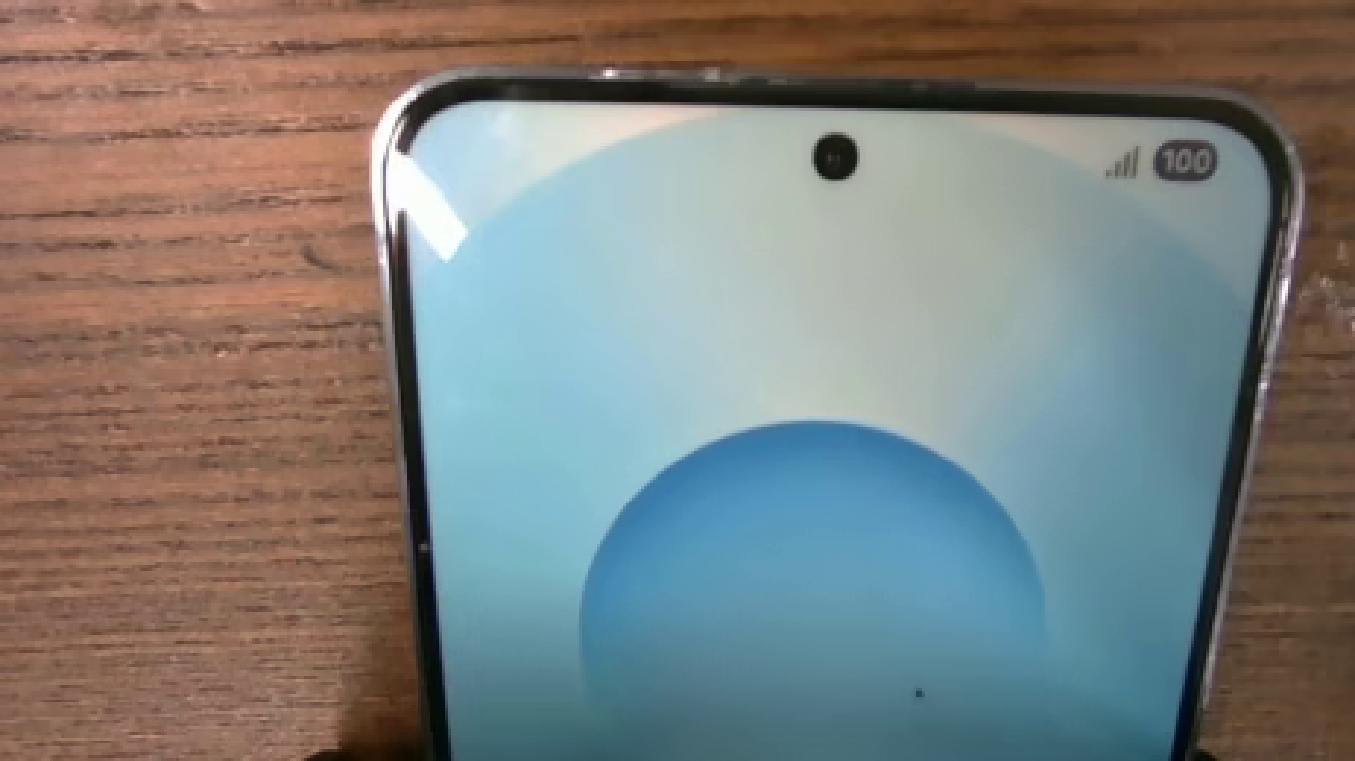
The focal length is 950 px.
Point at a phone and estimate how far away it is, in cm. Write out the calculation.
Location: (832, 332)
Edges: (411, 529), (1233, 529)
Size in pixels = 1233 - 411 = 822 px
Actual size: about 7.2 cm
Depth = focal length * actual size / size in pixels = 950 * 7.2 / 822 = 8.3 cm
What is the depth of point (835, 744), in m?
0.087
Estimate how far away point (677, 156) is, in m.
0.073
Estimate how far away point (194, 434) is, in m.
0.086
